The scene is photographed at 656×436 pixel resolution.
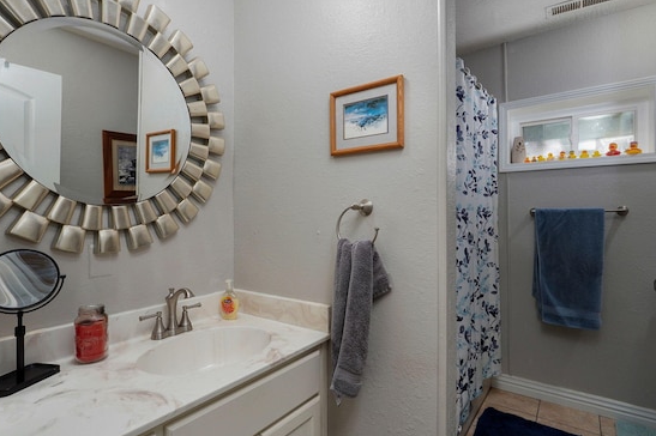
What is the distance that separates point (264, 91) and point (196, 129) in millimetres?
350

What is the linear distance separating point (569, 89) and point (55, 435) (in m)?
2.91

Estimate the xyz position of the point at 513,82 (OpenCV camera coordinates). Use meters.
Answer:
(1.32, -0.96, 2.39)

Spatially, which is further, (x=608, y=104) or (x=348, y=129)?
(x=608, y=104)

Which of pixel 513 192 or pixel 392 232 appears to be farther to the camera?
pixel 513 192

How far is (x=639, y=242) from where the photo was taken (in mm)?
1982

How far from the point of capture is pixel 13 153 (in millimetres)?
1019

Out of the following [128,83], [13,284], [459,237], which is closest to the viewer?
[13,284]

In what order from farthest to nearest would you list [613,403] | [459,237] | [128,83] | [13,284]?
[613,403]
[459,237]
[128,83]
[13,284]

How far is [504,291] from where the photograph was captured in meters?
2.42

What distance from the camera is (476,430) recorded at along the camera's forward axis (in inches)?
76.5

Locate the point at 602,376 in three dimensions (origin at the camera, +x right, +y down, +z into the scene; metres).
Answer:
(1.72, 0.99, 2.08)

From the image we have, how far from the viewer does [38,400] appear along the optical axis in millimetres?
831

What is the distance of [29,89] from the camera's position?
3.44ft

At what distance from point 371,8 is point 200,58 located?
77 centimetres

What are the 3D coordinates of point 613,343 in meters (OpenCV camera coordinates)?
(1.76, 0.77, 2.06)

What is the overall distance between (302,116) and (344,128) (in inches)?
8.7

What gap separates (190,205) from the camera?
1.44 metres

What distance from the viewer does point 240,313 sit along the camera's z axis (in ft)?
5.23

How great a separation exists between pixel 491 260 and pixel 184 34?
210cm

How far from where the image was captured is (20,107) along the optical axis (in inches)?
40.6

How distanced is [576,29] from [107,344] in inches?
120
